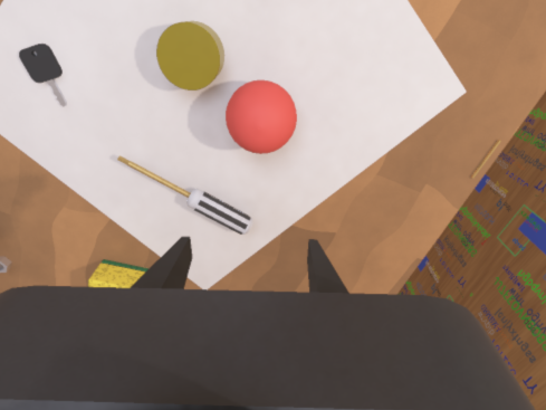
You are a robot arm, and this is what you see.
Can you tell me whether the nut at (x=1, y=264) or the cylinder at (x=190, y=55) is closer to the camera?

cylinder

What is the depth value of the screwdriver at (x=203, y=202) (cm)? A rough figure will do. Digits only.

34

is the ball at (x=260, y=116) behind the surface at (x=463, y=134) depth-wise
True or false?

False.

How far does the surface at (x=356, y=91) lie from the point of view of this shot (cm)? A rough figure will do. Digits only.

30

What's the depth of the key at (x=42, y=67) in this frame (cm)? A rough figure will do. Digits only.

30

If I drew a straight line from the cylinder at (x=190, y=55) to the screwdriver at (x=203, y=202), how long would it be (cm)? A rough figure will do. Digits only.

13

